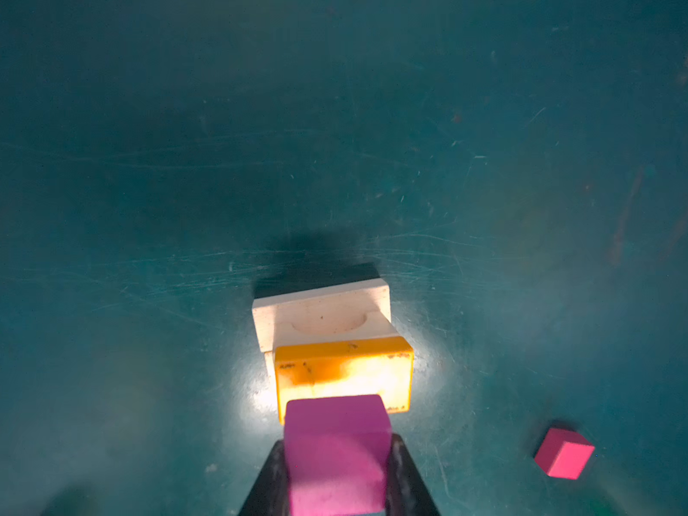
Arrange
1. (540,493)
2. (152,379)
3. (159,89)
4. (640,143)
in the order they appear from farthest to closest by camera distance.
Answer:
(540,493) → (640,143) → (152,379) → (159,89)

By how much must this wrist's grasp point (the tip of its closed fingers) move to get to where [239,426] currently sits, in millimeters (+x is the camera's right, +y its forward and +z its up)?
(-62, 83, -41)

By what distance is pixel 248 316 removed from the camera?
160 millimetres

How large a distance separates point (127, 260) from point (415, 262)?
0.507 feet

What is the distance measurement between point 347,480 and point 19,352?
18.1cm

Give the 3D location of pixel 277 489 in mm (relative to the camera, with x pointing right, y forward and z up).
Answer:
(-17, 68, -55)

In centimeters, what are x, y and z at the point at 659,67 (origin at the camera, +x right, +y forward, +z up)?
(17.4, 17.8, 9.8)

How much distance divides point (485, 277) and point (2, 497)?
317mm

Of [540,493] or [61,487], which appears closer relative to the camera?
[61,487]

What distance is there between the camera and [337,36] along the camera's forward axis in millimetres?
143

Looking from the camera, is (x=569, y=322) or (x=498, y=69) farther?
(x=569, y=322)

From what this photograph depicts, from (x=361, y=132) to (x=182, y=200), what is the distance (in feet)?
0.313

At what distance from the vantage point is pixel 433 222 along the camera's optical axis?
0.561 feet

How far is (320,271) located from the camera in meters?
0.163

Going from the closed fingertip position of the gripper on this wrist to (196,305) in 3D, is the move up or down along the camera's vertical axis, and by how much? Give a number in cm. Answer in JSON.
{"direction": "up", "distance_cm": 3.4}

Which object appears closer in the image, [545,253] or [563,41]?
[563,41]

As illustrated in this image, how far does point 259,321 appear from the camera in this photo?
14.8 centimetres

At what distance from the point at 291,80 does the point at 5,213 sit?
0.143m

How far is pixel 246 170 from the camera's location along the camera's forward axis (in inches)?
5.75

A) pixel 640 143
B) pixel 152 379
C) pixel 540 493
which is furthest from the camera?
pixel 540 493

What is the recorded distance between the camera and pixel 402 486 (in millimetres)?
67

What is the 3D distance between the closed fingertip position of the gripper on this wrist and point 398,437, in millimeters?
22

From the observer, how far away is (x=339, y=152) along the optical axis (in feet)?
0.503

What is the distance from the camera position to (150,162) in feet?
0.450

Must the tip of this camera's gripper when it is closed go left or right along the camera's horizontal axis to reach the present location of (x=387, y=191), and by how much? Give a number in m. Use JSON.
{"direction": "right", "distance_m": 0.027}

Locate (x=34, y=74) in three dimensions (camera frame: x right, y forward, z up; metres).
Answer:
(-0.130, 0.123, 0.072)
